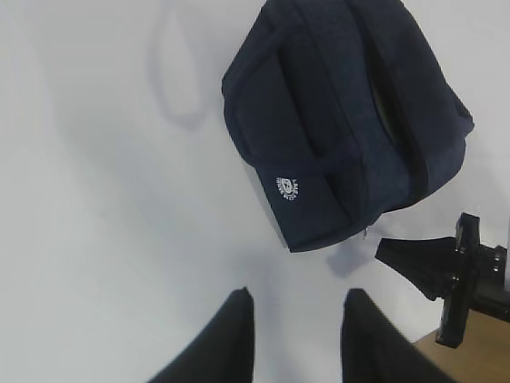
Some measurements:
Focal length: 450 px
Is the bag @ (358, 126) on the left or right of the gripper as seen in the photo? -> The bag @ (358, 126)? right.
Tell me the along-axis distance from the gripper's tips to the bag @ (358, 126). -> About 0.215 metres.
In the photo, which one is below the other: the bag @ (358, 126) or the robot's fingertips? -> The robot's fingertips appear below the bag @ (358, 126) in the photo.
